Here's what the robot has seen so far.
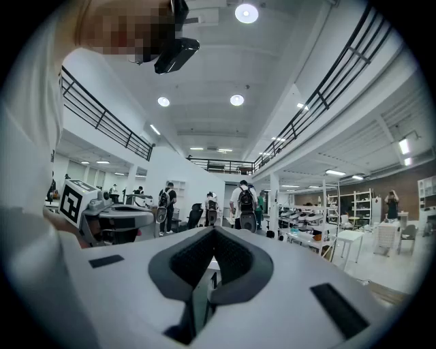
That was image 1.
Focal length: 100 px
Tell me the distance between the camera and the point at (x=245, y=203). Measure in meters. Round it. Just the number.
2.0
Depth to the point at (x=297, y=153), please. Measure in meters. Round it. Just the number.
2.2
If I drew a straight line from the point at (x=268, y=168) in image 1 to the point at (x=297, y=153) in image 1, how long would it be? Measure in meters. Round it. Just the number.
1.7
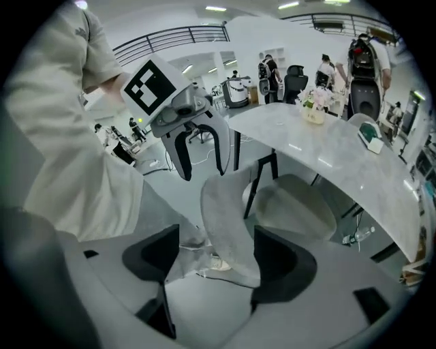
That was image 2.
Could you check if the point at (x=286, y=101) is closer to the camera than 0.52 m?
No
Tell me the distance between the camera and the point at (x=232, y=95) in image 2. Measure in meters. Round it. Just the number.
3.1
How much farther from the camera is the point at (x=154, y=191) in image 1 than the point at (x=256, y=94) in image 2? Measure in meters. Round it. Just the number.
1.3
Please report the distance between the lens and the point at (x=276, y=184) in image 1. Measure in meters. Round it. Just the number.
3.5
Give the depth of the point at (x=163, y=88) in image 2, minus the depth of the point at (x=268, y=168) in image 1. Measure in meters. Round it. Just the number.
-3.8
